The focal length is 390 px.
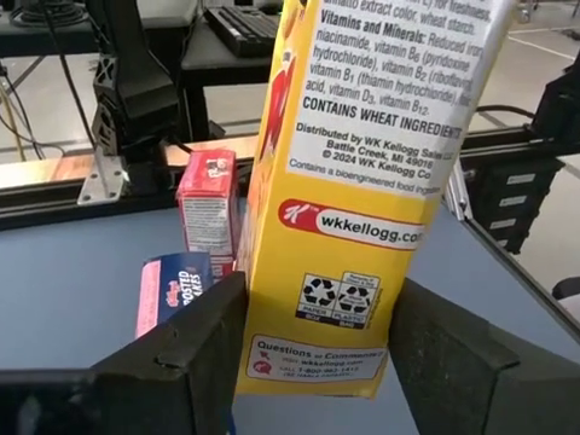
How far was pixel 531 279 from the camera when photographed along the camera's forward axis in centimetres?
39.0

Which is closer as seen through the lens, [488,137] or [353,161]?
[353,161]

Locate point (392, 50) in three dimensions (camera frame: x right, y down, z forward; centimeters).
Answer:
(1.9, -3.2, 7.5)

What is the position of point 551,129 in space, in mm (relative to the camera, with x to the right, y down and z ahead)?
(389, -130, 590)

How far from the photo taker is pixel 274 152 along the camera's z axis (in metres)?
0.085

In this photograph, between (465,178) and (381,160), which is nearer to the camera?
(381,160)

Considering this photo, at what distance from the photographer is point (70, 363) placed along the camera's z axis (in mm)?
315

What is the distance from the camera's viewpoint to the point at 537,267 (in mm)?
1450

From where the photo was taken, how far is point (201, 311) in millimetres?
80

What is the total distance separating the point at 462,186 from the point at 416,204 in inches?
17.31

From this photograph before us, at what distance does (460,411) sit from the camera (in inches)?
2.67

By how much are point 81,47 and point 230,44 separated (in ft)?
0.980

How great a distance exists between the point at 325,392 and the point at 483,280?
344mm

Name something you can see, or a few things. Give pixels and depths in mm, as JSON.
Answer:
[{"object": "blue box", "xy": [173, 290], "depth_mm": 213}, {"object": "red box", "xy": [209, 206], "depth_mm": 304}]

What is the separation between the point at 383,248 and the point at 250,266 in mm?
33

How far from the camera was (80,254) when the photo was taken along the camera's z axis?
0.420 m

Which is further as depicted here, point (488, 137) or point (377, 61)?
point (488, 137)

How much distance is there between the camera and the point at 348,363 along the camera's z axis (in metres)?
0.098
